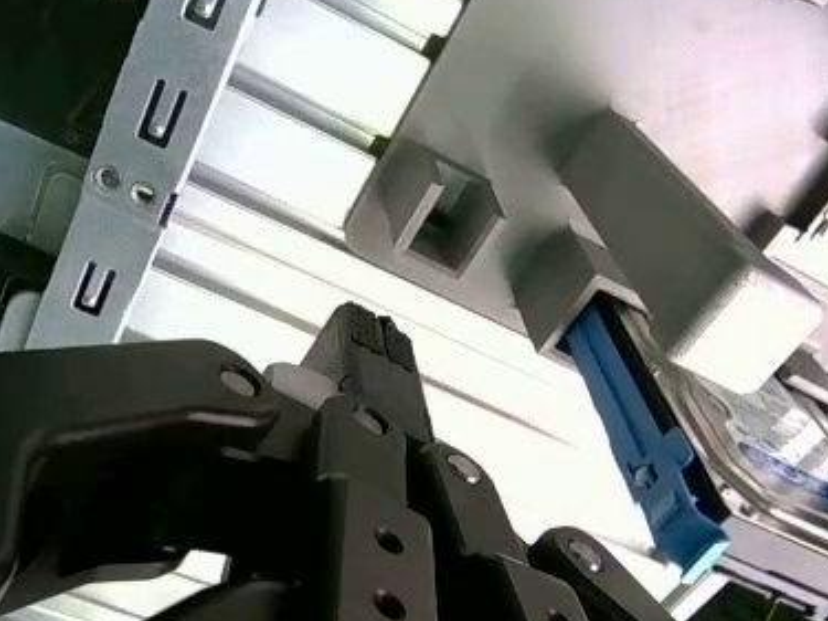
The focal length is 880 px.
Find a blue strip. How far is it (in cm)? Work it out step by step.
Pixel: (654, 456)
Opposite edges: (614, 457), (677, 429)
Span in the image = √((677 - 614)² + (457 - 429)²) = 69 px
Actual span ≈ 2.1 cm
Depth = focal length × actual span / span in the image = 880 × 2.1 / 69 = 26.8 cm
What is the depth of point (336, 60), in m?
0.311
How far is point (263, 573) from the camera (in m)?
0.115
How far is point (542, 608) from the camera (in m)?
0.096
